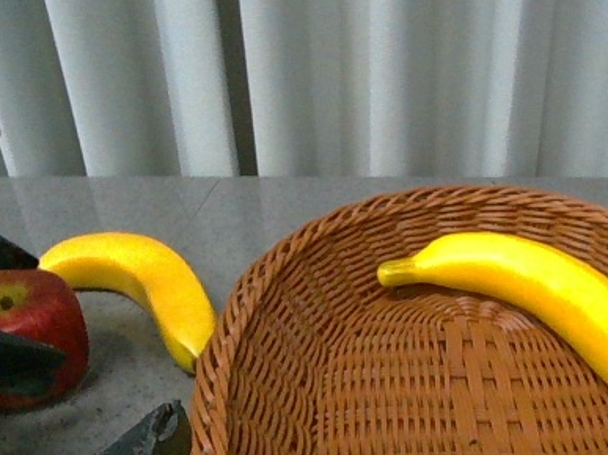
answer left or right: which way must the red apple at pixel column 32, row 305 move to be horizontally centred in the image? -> Right.
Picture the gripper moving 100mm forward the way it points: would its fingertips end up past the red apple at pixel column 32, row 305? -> Nope.
